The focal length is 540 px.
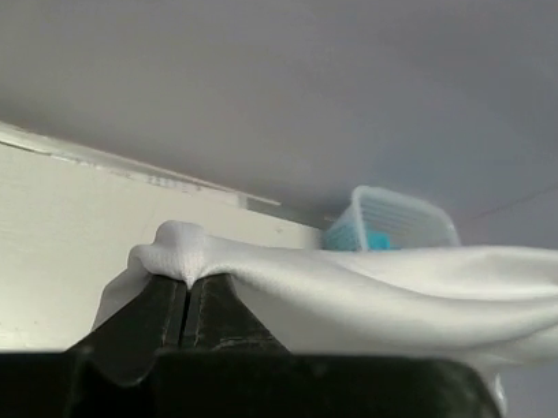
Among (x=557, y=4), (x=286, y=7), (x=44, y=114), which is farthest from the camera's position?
(x=44, y=114)

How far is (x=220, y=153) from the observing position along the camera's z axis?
0.715 metres

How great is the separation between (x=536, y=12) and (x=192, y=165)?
43.3 centimetres

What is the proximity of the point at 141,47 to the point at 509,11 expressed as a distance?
362mm

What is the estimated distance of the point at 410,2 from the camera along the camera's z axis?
1.697 feet

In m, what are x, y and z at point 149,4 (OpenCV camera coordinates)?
(-0.117, -0.186, 0.475)

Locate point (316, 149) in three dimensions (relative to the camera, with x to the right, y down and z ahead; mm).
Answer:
(49, -80, 733)

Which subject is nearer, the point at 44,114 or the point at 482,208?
the point at 44,114

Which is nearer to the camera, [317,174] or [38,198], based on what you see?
[38,198]

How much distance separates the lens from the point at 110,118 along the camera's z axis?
61.6 cm

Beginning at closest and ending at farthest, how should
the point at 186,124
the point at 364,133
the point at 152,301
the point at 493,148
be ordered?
the point at 152,301 < the point at 186,124 < the point at 364,133 < the point at 493,148

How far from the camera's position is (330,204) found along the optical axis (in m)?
0.889

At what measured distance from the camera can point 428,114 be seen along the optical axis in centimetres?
68.9

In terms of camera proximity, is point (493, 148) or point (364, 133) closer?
point (364, 133)

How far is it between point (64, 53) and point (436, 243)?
2.280 ft

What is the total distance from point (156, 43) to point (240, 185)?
12.32 inches

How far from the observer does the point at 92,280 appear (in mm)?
586

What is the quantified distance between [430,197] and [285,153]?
0.984 ft

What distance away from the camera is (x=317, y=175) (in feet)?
2.619

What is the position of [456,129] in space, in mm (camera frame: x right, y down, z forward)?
(228, -104, 727)

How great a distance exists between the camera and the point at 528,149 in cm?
79.8

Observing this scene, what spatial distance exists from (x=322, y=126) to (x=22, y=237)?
380 mm

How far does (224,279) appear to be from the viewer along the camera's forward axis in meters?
0.120
